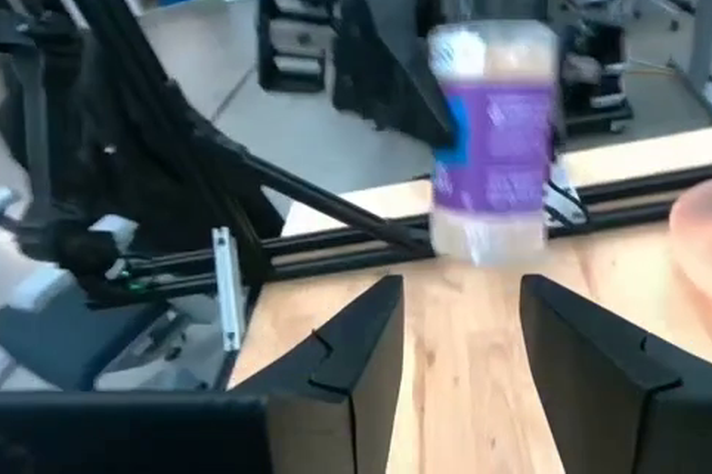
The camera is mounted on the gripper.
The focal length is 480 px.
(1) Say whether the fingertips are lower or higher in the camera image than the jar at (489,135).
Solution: lower
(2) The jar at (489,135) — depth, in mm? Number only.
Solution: 173
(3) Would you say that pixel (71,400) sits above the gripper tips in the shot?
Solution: no
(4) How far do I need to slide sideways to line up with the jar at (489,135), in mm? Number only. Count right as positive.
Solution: 16
